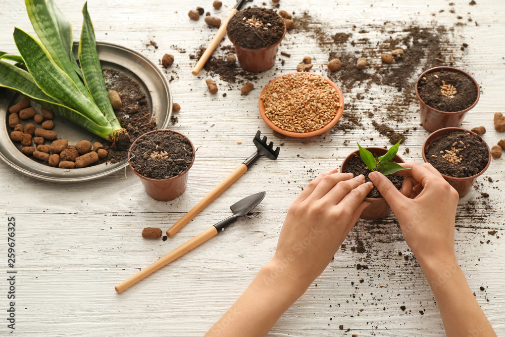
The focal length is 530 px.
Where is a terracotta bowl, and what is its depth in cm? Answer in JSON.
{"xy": [302, 134], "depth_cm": 65.6}
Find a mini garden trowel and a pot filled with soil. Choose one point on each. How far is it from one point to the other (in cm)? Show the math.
Mini garden trowel: at (196, 240), depth ≈ 59.4 cm
Pot filled with soil: at (374, 195), depth ≈ 56.4 cm
Offset in the image plane ≈ 20.1 cm
Depth offset = 59.4 - 56.4 = 3.0 cm
Distance = √(offset in the image plane² + depth offset²) = √(20.1² + 3.0²) = 20.3 cm
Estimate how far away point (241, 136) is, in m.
0.680
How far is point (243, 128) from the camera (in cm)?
68.6
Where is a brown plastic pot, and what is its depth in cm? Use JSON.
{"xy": [375, 202], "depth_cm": 56.8}
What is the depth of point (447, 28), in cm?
75.0
